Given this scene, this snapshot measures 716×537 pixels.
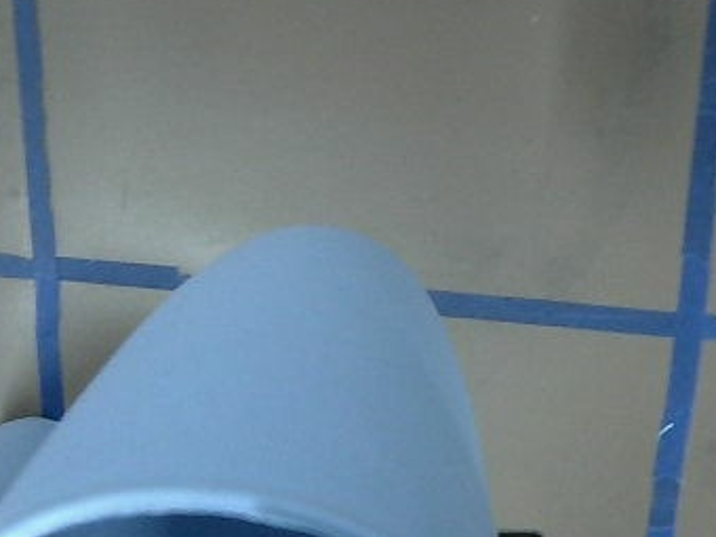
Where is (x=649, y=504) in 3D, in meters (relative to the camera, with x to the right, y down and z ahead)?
(0.110, 0.089, 0.366)

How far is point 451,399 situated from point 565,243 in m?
0.184

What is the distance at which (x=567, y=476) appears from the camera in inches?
14.54

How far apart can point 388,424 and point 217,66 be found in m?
0.233

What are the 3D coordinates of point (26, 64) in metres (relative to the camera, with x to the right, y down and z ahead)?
(-0.120, -0.074, 0.361)

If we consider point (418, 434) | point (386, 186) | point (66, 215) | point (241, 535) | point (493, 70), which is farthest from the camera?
point (66, 215)

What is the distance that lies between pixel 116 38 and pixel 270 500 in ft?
0.890

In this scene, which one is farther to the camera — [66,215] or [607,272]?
[66,215]

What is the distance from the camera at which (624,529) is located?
37.2 centimetres

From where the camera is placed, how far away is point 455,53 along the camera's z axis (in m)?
0.327

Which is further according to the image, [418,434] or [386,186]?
[386,186]

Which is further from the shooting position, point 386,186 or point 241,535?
point 386,186

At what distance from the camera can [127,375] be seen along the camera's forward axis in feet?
0.482

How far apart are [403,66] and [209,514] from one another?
0.189 m

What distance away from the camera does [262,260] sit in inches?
7.31

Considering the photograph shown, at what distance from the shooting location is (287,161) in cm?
35.2

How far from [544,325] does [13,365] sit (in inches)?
8.40

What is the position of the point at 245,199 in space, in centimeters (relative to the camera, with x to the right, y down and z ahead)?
(-4.1, -2.6, 36.1)

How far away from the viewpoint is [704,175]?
32.3 centimetres

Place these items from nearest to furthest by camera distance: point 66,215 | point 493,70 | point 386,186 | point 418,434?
1. point 418,434
2. point 493,70
3. point 386,186
4. point 66,215

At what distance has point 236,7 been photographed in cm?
33.8

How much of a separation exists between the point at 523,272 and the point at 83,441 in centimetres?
23.7

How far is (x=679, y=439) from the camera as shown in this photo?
35.5 cm
